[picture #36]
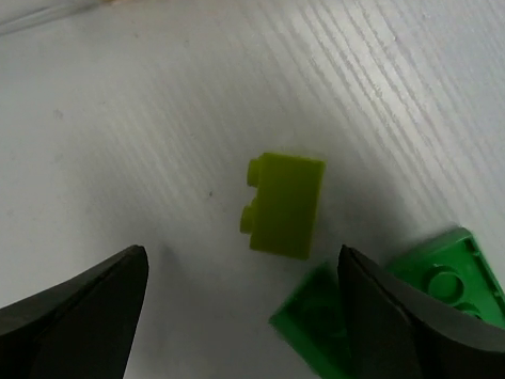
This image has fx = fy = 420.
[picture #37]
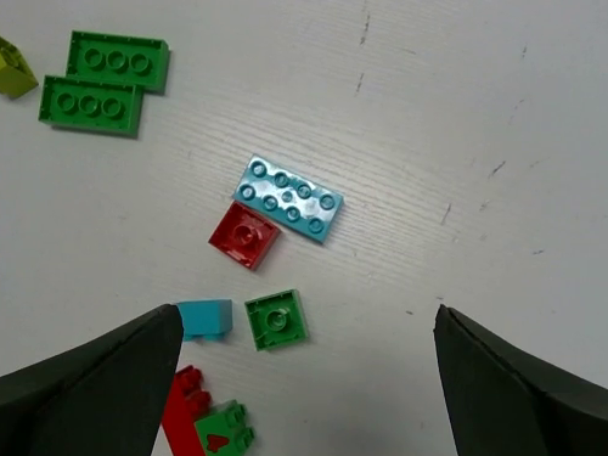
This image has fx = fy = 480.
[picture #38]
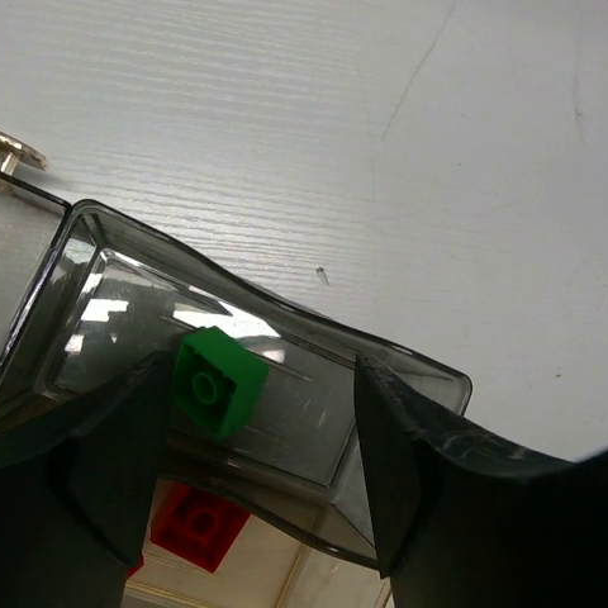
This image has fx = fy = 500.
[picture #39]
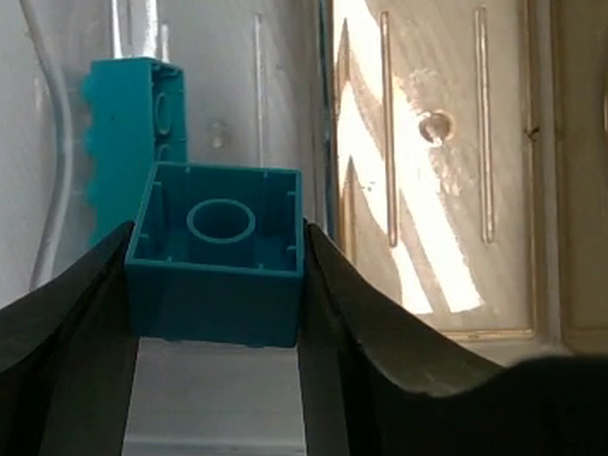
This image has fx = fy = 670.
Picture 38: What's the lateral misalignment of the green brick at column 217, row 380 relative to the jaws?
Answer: 0.7 in to the left, approximately.
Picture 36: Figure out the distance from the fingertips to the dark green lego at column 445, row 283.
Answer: The dark green lego at column 445, row 283 is 2.9 in away.
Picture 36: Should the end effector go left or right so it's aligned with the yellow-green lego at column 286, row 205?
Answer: That's right.
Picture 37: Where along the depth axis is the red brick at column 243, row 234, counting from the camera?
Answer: The camera is 11.9 in from the red brick at column 243, row 234.
